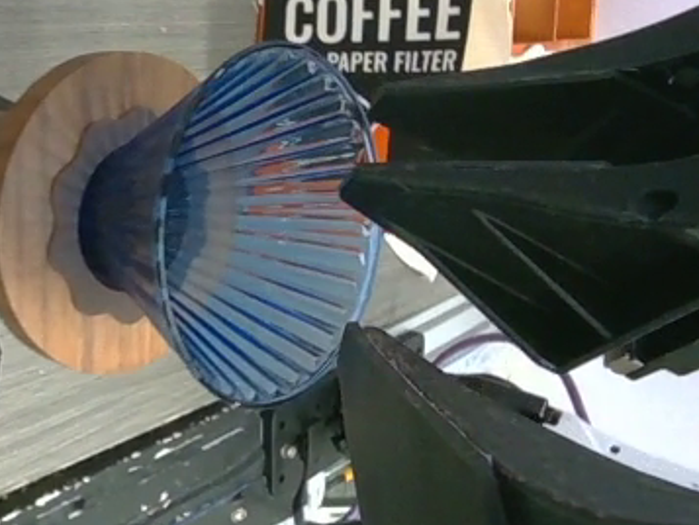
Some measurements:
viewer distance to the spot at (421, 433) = 101 millimetres
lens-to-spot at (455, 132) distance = 260 millimetres
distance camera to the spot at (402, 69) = 457 millimetres
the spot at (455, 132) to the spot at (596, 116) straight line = 38 millimetres
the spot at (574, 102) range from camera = 245 millimetres
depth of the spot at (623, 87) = 238 millimetres
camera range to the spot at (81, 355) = 244 millimetres
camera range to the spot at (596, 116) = 246 millimetres
